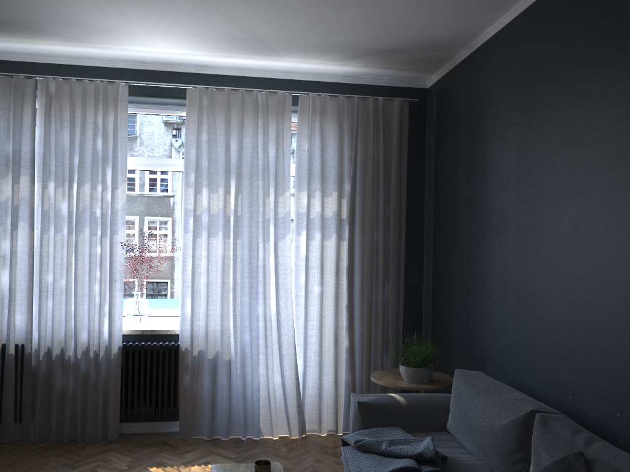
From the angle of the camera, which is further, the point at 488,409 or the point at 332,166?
the point at 332,166

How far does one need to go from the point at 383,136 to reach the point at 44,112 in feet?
8.66

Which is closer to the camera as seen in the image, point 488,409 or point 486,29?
point 488,409

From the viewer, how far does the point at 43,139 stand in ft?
13.5

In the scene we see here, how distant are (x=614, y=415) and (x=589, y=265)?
2.21 ft

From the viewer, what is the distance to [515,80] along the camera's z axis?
3.30 meters

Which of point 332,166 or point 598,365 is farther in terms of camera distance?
point 332,166

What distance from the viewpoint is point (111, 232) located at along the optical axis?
4189 mm

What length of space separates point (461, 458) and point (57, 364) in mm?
3009

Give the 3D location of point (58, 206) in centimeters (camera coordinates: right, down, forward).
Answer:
(-194, -29, 414)

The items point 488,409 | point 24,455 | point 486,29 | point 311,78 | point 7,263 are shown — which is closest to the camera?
point 488,409

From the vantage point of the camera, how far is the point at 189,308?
4308mm

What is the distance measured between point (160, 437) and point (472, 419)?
8.43 feet

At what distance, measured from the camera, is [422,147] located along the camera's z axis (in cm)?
479

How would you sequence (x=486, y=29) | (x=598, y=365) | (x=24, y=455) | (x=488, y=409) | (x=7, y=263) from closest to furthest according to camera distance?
(x=598, y=365)
(x=488, y=409)
(x=486, y=29)
(x=24, y=455)
(x=7, y=263)

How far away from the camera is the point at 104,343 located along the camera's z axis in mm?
4213

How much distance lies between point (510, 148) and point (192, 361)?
2.79 meters

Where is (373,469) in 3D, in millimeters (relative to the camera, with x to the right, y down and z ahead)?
(297, 1153, 2790)

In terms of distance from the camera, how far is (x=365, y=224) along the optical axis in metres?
4.52

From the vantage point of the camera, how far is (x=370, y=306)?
4483 millimetres

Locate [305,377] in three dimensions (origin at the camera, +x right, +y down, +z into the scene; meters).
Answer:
(-0.08, 1.07, 4.40)

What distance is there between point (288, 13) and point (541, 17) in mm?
1500

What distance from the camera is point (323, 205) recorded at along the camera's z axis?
444 cm
